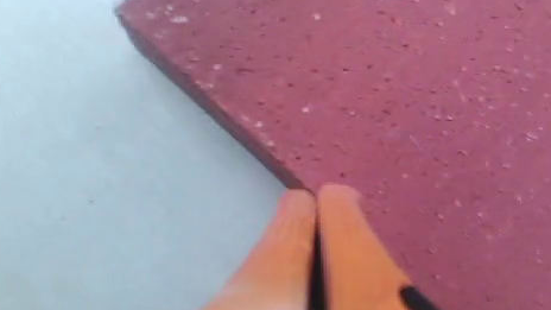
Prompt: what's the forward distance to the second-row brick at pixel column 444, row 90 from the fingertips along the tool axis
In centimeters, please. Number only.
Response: 8.9

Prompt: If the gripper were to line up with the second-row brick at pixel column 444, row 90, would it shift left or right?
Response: right

